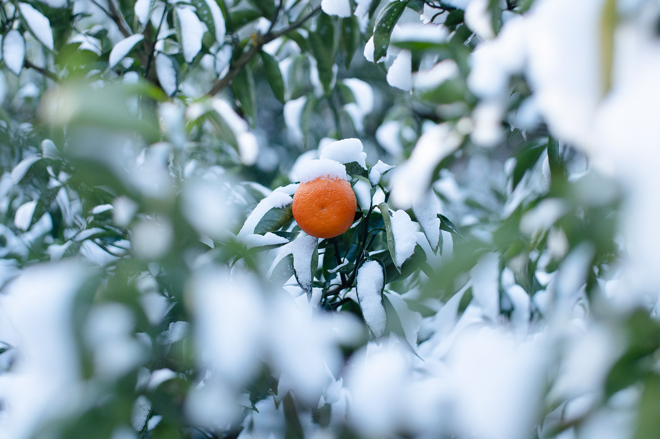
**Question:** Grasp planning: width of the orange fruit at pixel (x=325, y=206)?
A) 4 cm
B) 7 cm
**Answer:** B)

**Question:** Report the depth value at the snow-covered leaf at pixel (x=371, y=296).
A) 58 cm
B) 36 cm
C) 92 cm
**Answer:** A)

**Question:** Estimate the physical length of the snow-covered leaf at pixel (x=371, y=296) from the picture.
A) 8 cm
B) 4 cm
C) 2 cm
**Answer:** A)

